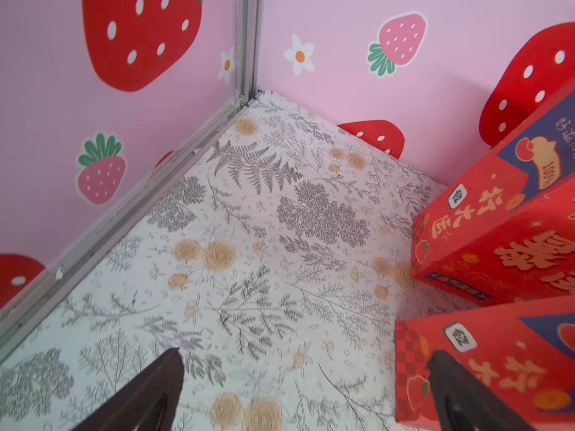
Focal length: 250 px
(1) What forward advance puts the fingertips level with the bag at (523, 356)?
1: 61 millimetres
2: 41 millimetres
Solution: 1
(2) how much do we shift the wrist sideways to center the fingers on the bag at (523, 356)
1: 160 millimetres right
2: 160 millimetres left
Solution: 1
